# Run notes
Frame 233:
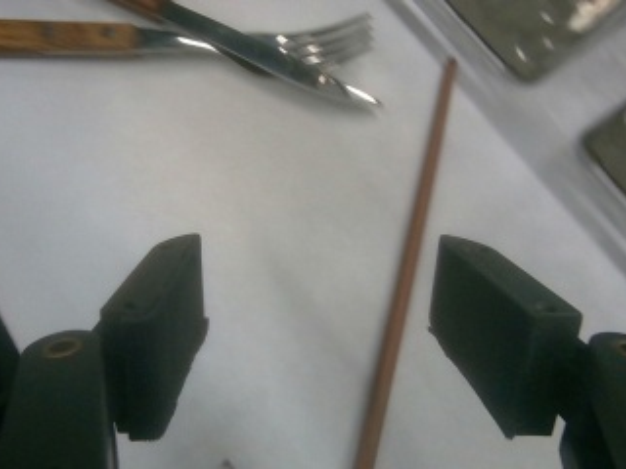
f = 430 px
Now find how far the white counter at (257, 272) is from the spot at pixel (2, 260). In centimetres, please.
10.3

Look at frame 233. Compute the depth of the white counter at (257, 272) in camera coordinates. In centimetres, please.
17.2

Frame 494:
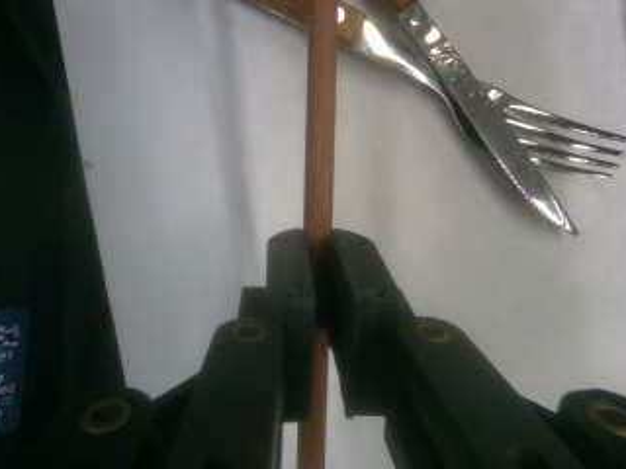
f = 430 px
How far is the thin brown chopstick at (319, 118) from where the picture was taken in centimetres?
8.7

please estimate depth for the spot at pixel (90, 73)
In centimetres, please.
14.3

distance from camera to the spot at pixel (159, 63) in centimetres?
14.8

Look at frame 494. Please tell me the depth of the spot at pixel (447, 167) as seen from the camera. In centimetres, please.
16.9

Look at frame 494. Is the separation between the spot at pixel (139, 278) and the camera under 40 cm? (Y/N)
Y

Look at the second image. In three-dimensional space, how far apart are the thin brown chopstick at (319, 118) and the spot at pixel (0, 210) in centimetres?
14.3

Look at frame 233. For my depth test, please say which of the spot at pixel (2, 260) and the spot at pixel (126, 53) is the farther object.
spot at pixel (126, 53)

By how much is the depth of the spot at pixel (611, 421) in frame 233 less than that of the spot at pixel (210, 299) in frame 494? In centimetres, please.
9.7

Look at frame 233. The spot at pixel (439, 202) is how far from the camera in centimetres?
18.7

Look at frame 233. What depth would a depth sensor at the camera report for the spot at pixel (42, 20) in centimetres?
17.7

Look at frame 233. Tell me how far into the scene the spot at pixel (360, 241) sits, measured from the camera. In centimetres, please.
18.0

